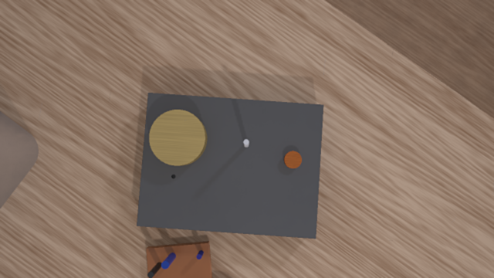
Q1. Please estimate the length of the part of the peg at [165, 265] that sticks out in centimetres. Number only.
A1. 3.6

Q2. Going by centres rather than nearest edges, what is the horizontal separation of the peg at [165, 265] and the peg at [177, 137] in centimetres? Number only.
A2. 11.9

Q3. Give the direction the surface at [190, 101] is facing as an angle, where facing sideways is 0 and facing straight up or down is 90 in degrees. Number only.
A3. 90

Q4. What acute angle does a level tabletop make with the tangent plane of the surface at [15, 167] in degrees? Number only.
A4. 90

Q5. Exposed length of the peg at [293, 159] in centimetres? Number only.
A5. 0.6

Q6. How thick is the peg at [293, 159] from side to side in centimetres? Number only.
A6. 1.7

